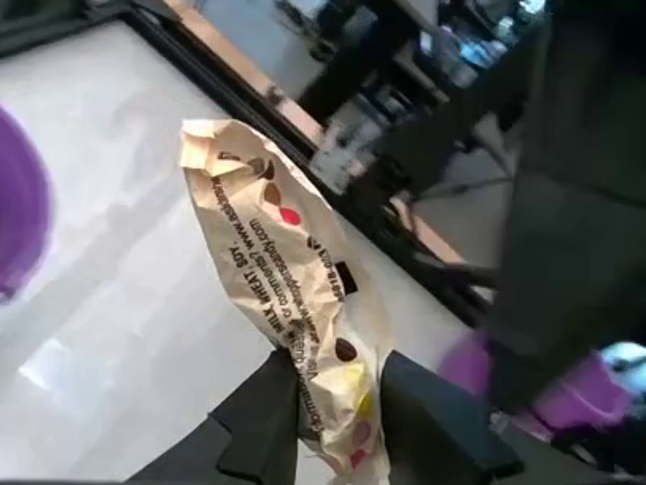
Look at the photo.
- I'd like to know the width of the crinkled yellow packet at column 291, row 275. A rough figure will do. Tell me briefly.
- About 1 in, judging by the image.
- What does the crinkled yellow packet at column 291, row 275 measure lengthwise? A rough figure will do. Answer in a sentence.
- I make the crinkled yellow packet at column 291, row 275 about 3 in.
- How far is the crinkled yellow packet at column 291, row 275 from where the picture was taken? A rough figure will do. Answer in a sentence.
- It's roughly 4 in from the lens.
